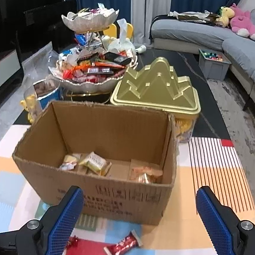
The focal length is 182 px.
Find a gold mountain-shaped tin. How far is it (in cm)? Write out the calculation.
Location: (157, 88)
Opposite edges: (124, 73), (199, 115)
Size in the image = sqrt((199 - 124)^2 + (115 - 73)^2) = 86 px
Real size: about 19.2 cm
Depth = focal length * real size / size in the image = 182 * 19.2 / 86 = 40.6 cm
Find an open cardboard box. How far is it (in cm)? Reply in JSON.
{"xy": [107, 194], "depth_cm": 22.8}
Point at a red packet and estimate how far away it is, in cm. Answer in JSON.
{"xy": [122, 246], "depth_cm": 26.3}
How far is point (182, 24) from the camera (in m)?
1.600
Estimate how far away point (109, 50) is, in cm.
62.8
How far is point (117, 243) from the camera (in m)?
0.266
